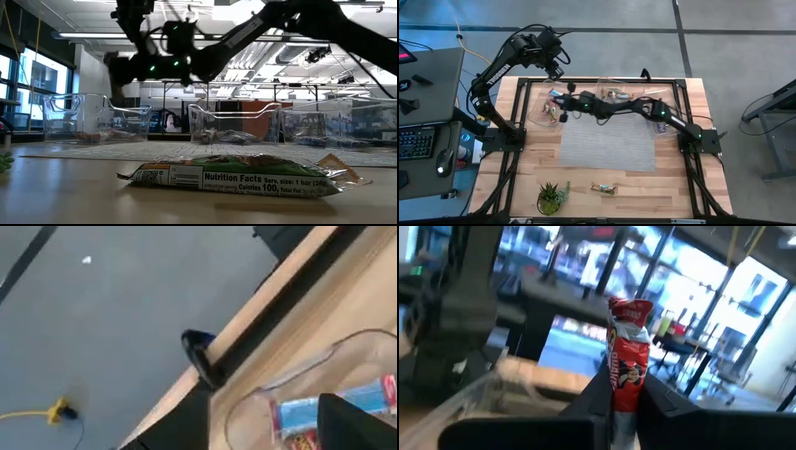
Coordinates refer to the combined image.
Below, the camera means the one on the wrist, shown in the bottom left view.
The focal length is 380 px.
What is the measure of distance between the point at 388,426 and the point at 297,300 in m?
0.352

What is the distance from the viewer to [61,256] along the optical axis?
5.751 feet

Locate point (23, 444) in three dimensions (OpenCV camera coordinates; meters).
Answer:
(-0.755, 0.467, 1.702)

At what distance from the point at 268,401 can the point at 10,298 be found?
1740 millimetres

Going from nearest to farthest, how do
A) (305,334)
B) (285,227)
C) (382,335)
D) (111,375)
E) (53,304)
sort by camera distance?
1. (382,335)
2. (305,334)
3. (285,227)
4. (111,375)
5. (53,304)

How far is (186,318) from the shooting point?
1.445 meters

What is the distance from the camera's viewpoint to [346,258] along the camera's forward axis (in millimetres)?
405

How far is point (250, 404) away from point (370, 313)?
0.548 feet

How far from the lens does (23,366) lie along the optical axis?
1.760 m

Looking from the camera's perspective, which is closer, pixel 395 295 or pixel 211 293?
pixel 395 295

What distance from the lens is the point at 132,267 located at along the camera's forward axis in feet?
5.186

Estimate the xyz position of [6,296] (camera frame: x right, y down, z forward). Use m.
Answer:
(-0.896, -0.195, 1.864)

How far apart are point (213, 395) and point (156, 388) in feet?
3.436

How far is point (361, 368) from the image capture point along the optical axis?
383mm

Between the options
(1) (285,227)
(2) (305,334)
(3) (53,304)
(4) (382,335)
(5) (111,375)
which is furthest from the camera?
(3) (53,304)

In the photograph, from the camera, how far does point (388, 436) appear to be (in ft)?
0.244

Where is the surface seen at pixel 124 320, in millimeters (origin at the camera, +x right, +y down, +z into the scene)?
(-292, -69, 1562)

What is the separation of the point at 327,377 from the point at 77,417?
4.571 feet

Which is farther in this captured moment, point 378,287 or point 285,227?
point 285,227

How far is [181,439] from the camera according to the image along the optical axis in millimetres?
75

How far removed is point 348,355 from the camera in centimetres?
39.0

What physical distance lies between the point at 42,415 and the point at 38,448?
13.8 centimetres

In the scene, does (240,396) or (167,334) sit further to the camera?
(167,334)
